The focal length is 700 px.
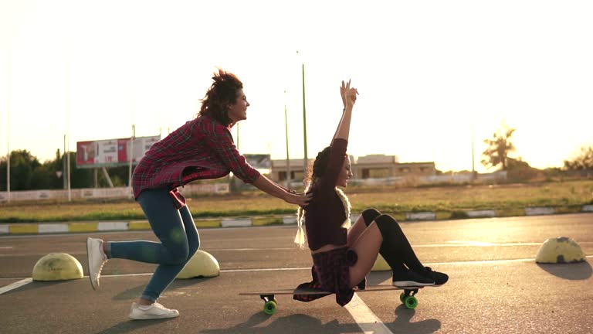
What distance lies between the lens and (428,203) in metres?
29.3

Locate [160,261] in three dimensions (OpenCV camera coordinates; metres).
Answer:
(-0.98, 0.68, 5.07)

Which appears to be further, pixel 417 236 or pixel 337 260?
pixel 417 236

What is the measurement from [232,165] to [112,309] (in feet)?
6.40

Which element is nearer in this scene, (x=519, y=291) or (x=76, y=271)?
(x=519, y=291)

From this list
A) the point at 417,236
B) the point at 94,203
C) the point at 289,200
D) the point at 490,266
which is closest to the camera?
the point at 289,200

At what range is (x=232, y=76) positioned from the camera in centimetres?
491

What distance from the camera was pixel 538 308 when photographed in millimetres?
5250

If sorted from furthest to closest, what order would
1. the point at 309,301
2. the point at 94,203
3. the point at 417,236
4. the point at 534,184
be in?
the point at 534,184 > the point at 94,203 > the point at 417,236 > the point at 309,301

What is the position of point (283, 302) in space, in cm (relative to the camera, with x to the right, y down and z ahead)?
(-11, 115, 598)

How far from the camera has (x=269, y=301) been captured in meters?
5.39

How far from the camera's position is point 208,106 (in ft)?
16.0

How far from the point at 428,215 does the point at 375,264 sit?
12.9m

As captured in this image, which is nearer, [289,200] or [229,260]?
[289,200]

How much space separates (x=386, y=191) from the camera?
5703cm

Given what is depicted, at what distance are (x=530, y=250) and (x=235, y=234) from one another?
7400 millimetres

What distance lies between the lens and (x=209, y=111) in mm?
4871

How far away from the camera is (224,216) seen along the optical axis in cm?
2470

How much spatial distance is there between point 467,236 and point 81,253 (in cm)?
683

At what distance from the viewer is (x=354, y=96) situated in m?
5.05

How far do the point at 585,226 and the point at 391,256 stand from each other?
36.8ft

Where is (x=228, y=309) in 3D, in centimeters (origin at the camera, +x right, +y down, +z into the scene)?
(-55, 115, 567)

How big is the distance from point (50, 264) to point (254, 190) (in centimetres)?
6210
